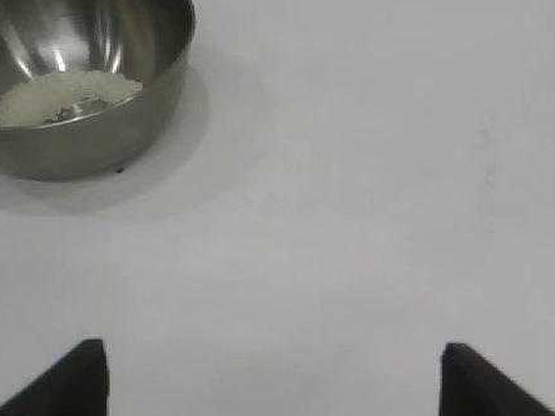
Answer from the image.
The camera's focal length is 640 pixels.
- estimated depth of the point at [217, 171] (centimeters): 45.2
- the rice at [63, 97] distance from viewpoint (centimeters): 49.3
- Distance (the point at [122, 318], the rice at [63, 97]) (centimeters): 20.5
